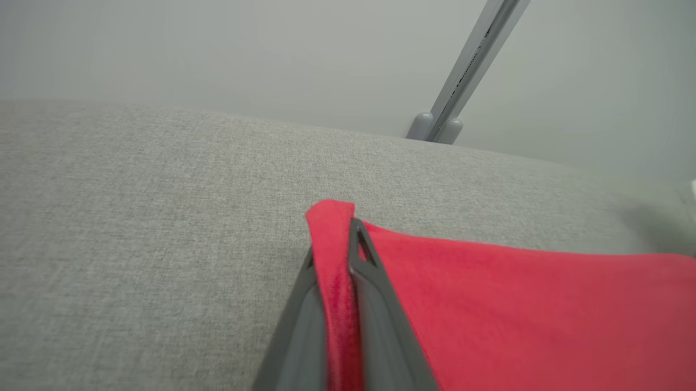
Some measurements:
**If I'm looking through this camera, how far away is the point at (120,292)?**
~10.8 cm

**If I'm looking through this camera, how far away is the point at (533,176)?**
~27.8 cm

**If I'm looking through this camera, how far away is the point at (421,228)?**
~17.7 cm

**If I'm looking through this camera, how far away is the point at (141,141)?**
~17.2 cm

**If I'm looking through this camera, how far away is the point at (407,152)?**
~24.6 cm

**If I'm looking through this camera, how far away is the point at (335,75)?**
~49.1 cm

